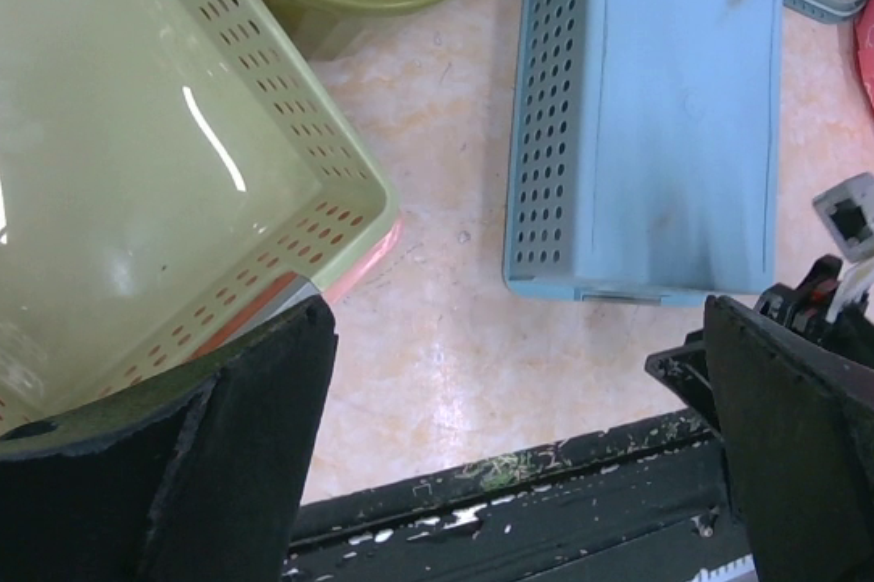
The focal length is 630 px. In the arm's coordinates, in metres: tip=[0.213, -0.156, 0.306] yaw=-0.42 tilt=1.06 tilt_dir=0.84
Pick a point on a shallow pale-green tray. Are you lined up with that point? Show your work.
Shallow pale-green tray: pixel (155, 166)
Spot straight below the gripper: (308, 306)
Offset right in the image ≈ -0.091 m
Offset up in the image ≈ 0.078 m
Image right, in the arm's axes = (cos(yaw), sin(yaw)) = (cos(-0.42), sin(-0.42)) = (0.913, -0.408)
Image up, in the arm's axes = (-sin(yaw), cos(yaw)) = (0.408, 0.913)
Move = offset right * image right + offset up * image up = -0.091 * (0.913, -0.408) + 0.078 * (0.408, 0.913) = (-0.051, 0.108) m
Target = tip + move = (0.213, -0.156) + (-0.051, 0.108) = (0.162, -0.048) m
Distance to move = sqrt((-0.051)^2 + 0.108^2) = 0.119 m
Lined up (within 0.02 m)? 0.119 >= 0.02, so no
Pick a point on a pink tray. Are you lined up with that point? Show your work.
Pink tray: pixel (366, 266)
Spot straight below the gripper: (308, 306)
Offset right in the image ≈ 0.017 m
Offset up in the image ≈ 0.022 m
Image right, in the arm's axes = (cos(yaw), sin(yaw)) = (cos(-0.42), sin(-0.42)) = (0.913, -0.408)
Image up, in the arm's axes = (-sin(yaw), cos(yaw)) = (0.408, 0.913)
Move = offset right * image right + offset up * image up = 0.017 * (0.913, -0.408) + 0.022 * (0.408, 0.913) = (0.024, 0.013) m
Target = tip + move = (0.213, -0.156) + (0.024, 0.013) = (0.237, -0.143) m
Distance to move = sqrt(0.024^2 + 0.013^2) = 0.027 m
Lined up (within 0.02 m)? 0.027 >= 0.02, so no
